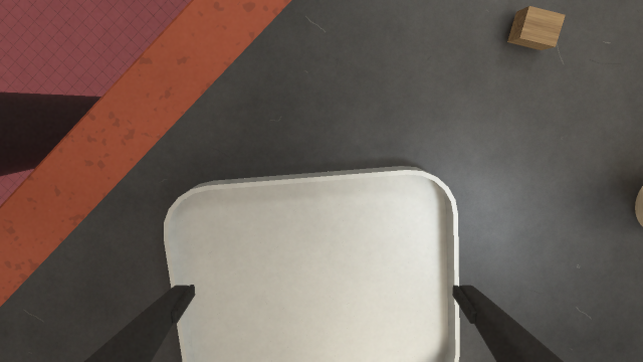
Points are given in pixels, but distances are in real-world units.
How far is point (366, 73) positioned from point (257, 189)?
114mm

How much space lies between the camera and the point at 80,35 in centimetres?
115.2

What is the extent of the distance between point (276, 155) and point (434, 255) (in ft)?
0.465

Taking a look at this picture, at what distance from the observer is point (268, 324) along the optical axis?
0.314 m

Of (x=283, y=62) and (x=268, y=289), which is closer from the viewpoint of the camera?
(x=283, y=62)

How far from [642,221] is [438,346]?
7.14 inches

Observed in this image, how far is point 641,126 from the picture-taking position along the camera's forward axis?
11.64 inches

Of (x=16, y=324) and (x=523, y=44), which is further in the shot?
(x=16, y=324)

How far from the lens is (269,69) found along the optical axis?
282 mm

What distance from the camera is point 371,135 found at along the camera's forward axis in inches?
11.49

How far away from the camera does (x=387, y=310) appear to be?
1.030ft

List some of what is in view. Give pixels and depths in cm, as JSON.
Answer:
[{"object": "tray", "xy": [317, 267], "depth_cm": 30.6}, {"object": "block", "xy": [536, 28], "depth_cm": 26.5}]

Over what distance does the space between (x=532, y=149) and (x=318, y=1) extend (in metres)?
0.188

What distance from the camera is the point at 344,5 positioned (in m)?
0.275

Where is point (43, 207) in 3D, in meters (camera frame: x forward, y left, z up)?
(0.296, 0.205, -0.020)

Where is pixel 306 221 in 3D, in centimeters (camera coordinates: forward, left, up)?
(29.9, 1.1, -3.0)

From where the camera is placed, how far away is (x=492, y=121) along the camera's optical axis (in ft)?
0.959
